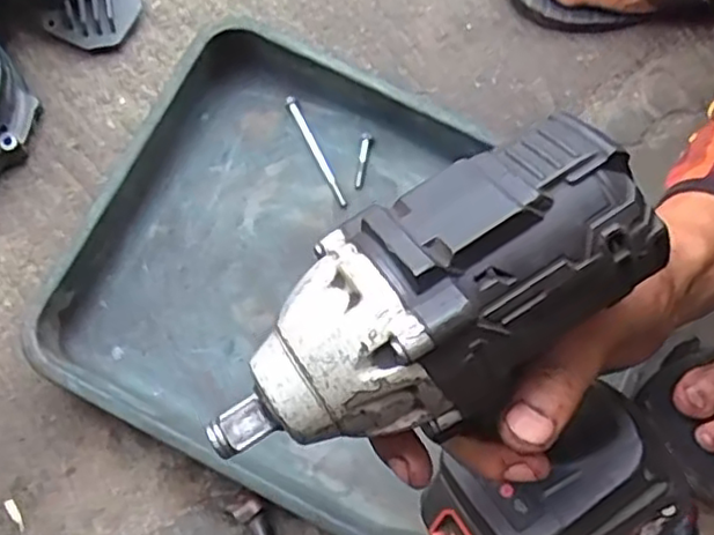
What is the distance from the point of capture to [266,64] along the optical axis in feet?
1.693

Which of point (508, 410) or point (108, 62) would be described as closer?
point (508, 410)

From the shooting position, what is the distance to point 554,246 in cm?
20.9

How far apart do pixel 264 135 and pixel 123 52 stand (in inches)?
4.93

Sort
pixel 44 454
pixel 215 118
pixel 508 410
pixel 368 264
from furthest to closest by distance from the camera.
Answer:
1. pixel 215 118
2. pixel 44 454
3. pixel 508 410
4. pixel 368 264

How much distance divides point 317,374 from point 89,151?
0.382 metres

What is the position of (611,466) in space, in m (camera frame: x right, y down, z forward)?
(0.109, 0.085, 0.317)

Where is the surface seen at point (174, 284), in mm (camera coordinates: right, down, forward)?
(-127, 12, 504)

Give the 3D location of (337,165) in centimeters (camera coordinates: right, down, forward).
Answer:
(-1.4, -7.3, 52.3)

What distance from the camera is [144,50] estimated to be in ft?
1.778

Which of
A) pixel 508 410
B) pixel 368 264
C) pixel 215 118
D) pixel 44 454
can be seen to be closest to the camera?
pixel 368 264

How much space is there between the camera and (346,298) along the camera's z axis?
21.0cm

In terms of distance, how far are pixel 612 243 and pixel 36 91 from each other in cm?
45.8

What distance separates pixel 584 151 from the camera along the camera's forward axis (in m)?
0.213

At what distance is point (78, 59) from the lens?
1.761 ft

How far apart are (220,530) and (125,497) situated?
0.067m

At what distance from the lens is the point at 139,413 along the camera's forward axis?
1.448 ft

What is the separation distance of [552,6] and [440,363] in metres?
0.426

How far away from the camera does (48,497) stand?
1.553 ft

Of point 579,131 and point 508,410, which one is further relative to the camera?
point 508,410

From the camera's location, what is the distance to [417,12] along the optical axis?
56.1 cm

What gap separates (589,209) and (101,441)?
0.387 m
